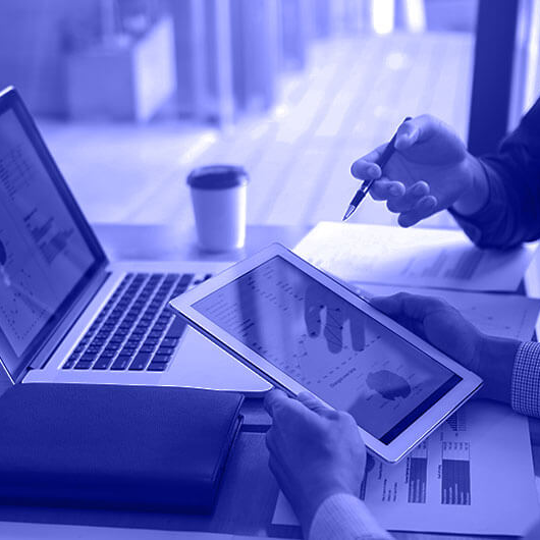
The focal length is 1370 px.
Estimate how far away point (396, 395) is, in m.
1.122
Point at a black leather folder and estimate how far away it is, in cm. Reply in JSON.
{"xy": [99, 448], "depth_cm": 105.5}
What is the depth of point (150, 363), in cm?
121.7
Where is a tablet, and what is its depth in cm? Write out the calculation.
Position in the image: (330, 347)
Edges: (202, 283), (449, 415)
Apparent span = √((449 − 202)² + (415 − 283)²) = 280 px
Actual span ≈ 23.6 cm
Depth = focal length × actual span ÷ apparent span = 1370 × 23.6 ÷ 280 = 115.5 cm
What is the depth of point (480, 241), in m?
1.459
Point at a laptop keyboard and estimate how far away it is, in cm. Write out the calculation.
Position in the image: (135, 326)
Edges: (66, 369), (194, 274)
Apparent span = √((194 − 66)² + (369 − 274)²) = 159 px
Actual span ≈ 14.8 cm
Depth = focal length × actual span ÷ apparent span = 1370 × 14.8 ÷ 159 = 127.5 cm
